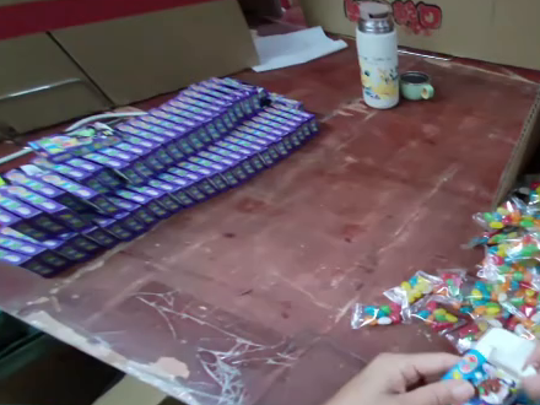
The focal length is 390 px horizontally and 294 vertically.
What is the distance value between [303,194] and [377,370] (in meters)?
0.395

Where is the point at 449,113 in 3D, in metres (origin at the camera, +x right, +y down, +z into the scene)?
(0.324, -0.234, 0.696)

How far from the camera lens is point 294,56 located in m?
0.931

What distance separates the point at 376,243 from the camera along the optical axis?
0.507 meters

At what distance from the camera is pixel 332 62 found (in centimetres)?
92.1

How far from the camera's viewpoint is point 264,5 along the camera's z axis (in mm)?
1089

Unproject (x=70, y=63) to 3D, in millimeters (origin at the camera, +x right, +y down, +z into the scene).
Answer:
(-270, -280, 813)

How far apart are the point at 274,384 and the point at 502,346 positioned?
252 mm

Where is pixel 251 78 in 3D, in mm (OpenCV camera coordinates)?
(-21, -328, 895)

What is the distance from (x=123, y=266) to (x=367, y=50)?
0.542 meters

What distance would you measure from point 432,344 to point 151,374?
287 mm

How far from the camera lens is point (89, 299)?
0.567m

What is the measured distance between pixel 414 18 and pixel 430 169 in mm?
526

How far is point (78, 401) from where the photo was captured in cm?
98.7

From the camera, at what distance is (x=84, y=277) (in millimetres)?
598

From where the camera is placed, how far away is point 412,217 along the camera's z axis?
20.55 inches

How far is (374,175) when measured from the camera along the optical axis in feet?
2.017
